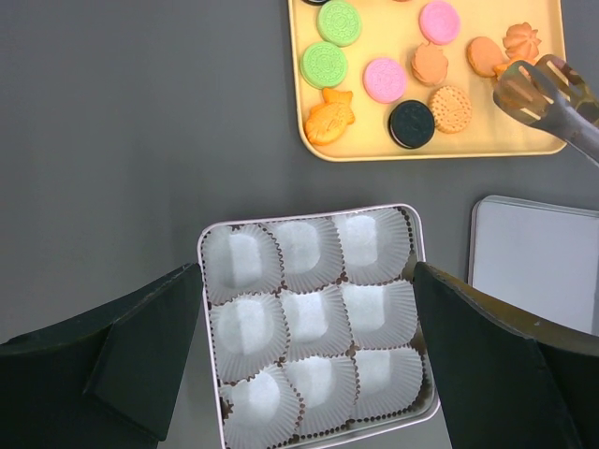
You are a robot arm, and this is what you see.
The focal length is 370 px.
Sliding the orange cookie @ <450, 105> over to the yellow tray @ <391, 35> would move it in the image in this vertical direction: up.
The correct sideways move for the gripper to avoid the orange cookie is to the left.
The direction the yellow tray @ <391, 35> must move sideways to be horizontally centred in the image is left.
